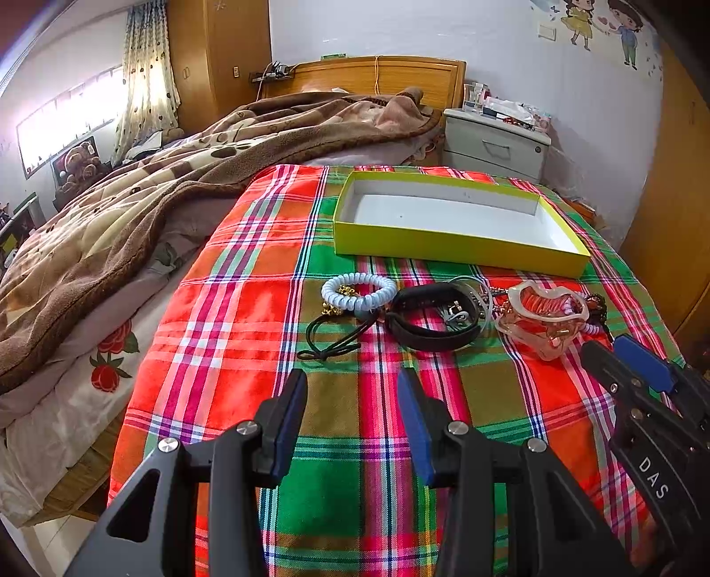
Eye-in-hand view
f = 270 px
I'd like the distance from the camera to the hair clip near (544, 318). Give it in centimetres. Roughly 15.3 cm from the viewpoint.
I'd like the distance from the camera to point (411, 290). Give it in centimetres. Roughly 19.5 cm from the viewpoint.
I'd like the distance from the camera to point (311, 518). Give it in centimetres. Roughly 10.5 cm from the viewpoint.
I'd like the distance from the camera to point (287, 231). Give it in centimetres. Roughly 28.8 cm from the viewpoint.
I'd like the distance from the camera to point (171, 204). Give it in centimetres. Roughly 37.1 cm from the viewpoint.
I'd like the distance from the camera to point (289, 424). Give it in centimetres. Roughly 8.6 cm from the viewpoint.
